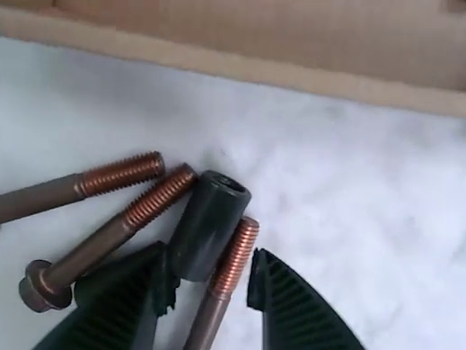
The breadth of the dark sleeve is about 0.018 meters.
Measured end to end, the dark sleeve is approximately 0.037 meters.
